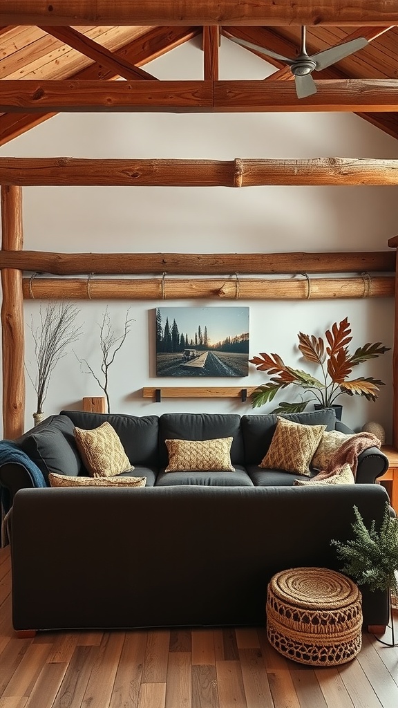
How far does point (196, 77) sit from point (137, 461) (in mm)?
3844

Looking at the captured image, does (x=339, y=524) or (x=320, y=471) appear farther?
(x=320, y=471)

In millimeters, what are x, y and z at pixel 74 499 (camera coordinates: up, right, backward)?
(-737, -628, -3129)

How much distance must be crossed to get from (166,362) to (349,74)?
328 cm

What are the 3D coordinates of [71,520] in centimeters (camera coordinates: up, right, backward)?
(-84, -65, -313)

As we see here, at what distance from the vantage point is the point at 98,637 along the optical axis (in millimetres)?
3154

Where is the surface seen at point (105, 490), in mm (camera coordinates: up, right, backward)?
(-697, -478, -3152)

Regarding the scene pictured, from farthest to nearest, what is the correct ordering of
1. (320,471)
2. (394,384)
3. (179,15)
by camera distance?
1. (394,384)
2. (320,471)
3. (179,15)

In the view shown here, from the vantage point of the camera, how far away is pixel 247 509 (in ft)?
10.3

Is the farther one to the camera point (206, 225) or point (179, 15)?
point (206, 225)

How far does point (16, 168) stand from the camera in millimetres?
4582

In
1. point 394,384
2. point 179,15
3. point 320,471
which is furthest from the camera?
point 394,384

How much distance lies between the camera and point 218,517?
313 centimetres

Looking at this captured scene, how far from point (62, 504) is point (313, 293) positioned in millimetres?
3820

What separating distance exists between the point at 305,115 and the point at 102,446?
391 centimetres

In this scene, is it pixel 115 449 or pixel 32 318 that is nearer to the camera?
pixel 115 449

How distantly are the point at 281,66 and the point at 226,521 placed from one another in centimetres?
487

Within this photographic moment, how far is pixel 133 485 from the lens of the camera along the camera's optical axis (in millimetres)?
3377

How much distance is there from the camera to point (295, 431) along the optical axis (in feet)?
16.7

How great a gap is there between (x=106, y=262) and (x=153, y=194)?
2.84 ft

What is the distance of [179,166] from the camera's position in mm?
4539

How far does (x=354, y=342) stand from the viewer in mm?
6352

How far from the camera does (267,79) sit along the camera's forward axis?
4.11m
